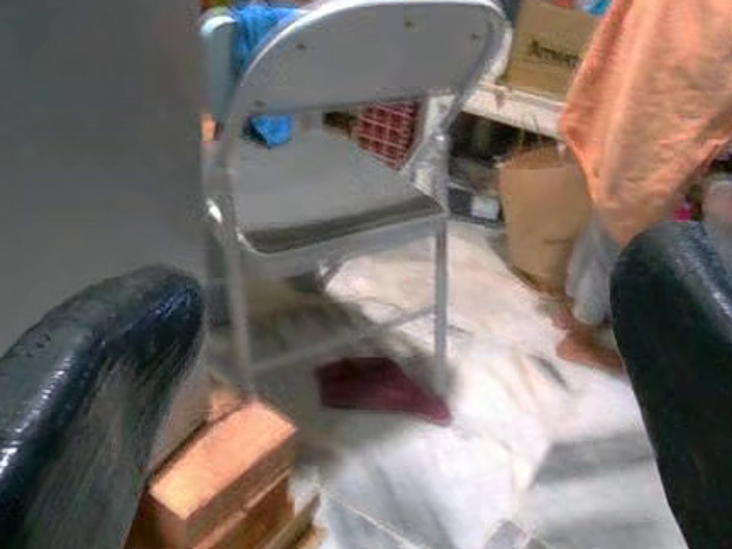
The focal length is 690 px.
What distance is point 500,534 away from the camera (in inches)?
42.30

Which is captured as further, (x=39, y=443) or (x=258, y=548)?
(x=258, y=548)

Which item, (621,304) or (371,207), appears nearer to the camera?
(621,304)

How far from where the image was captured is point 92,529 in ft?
0.23

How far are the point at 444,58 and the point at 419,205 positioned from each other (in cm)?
24.6

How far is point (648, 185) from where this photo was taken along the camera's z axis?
4.239 feet

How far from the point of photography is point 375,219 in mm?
1080

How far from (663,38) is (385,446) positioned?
862mm

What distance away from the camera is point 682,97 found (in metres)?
1.21

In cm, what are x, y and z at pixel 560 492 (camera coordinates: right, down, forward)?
(32.6, 36.7, 116.6)

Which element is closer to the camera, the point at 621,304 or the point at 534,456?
the point at 621,304

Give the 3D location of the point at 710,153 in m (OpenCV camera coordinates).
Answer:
(0.614, -0.216, 1.234)

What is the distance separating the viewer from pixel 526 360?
1472 millimetres

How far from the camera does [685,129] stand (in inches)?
48.24

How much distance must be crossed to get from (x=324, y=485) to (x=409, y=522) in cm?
14.8

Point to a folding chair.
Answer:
(349,109)

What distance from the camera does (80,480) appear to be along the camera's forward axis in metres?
0.07

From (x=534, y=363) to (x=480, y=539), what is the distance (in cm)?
49.9
